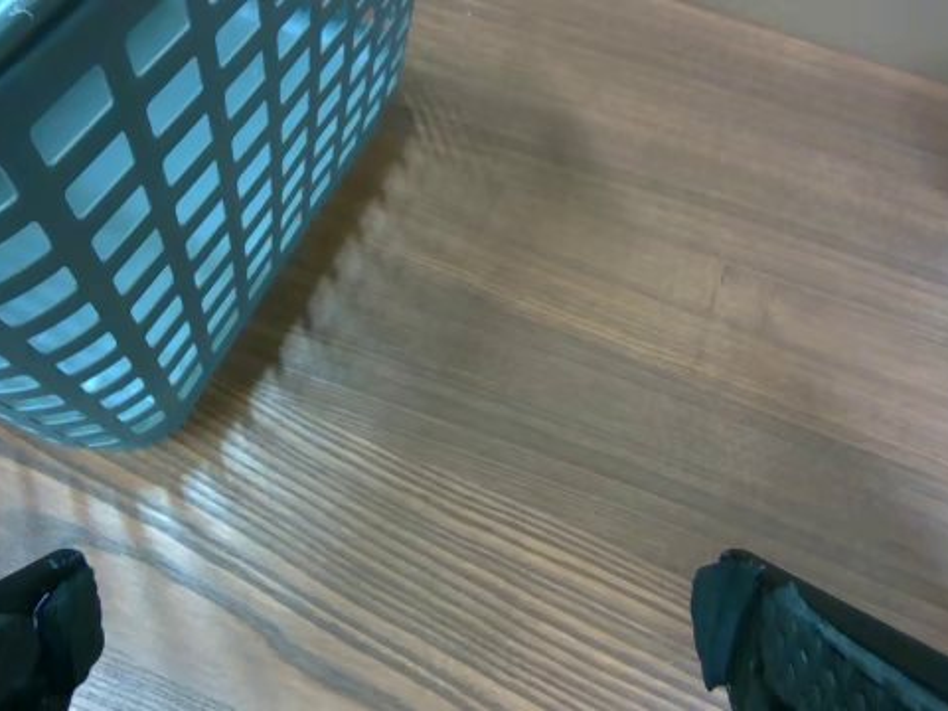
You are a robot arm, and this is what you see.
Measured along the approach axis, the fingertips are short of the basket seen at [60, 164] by ten centimetres.
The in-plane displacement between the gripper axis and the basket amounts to nine centimetres to the left and four centimetres up.
